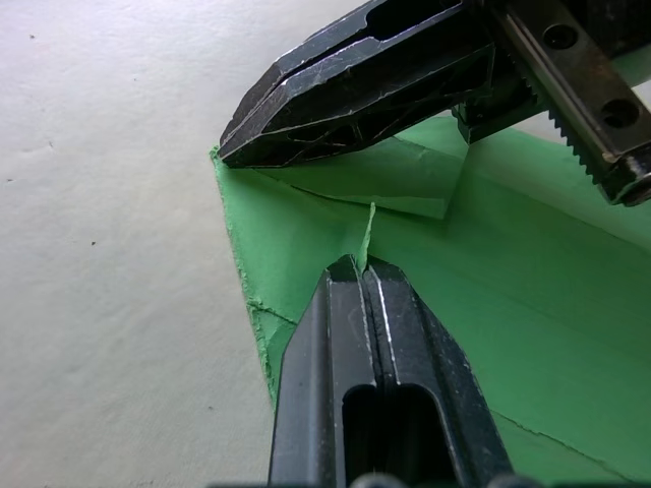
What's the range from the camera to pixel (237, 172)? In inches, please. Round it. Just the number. 5
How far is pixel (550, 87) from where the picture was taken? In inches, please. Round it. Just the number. 3
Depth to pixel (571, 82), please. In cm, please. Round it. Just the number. 8
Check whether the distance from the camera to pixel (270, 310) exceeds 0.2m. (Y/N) N
